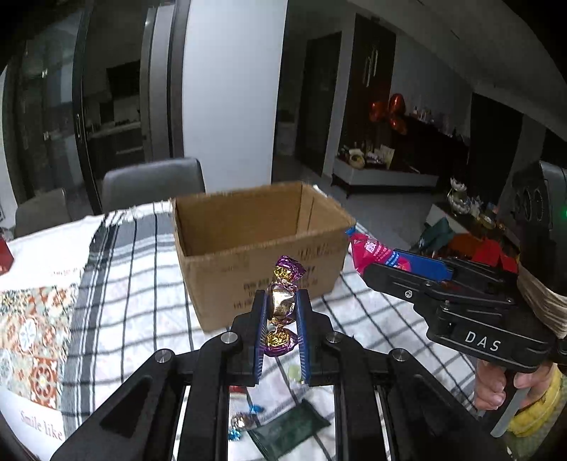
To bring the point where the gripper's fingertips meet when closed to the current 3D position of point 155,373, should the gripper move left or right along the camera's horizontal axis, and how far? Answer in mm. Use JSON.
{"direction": "left", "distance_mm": 42}

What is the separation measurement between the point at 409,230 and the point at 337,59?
2.24 m

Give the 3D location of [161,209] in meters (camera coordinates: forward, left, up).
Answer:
(0.569, 0.350, 0.093)

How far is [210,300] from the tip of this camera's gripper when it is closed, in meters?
0.15

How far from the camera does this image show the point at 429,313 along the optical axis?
0.300 ft

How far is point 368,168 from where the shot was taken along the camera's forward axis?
225.4 cm

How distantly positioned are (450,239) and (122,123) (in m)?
3.86

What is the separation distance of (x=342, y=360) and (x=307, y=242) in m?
0.20

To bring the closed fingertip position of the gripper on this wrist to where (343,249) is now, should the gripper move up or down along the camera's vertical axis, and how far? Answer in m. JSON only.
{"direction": "up", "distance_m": 0.023}

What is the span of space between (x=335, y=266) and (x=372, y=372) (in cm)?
27.0

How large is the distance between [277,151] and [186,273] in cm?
357.8

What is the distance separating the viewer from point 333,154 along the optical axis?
2552 mm

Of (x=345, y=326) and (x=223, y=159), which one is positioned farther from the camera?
(x=223, y=159)

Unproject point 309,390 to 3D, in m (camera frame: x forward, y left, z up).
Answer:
(0.243, -0.039, -0.201)

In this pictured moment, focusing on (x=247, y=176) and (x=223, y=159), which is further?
(x=247, y=176)

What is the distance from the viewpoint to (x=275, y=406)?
0.22m

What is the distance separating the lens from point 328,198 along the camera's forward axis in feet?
1.14

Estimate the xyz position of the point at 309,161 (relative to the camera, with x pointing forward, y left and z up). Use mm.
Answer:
(3162, -443, 1211)

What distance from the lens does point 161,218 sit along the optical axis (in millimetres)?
530

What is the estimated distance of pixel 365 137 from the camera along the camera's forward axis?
2360mm

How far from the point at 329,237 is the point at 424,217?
2724 millimetres

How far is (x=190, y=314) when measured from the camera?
12.63 inches

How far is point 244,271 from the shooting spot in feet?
0.81

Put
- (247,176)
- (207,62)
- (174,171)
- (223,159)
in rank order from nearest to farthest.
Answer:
(174,171), (207,62), (223,159), (247,176)

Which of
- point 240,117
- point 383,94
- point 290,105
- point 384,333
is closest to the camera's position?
point 384,333

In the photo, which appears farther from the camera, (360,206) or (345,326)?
(360,206)

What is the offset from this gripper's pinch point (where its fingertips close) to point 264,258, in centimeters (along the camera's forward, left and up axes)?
(11.7, 1.9, 1.5)
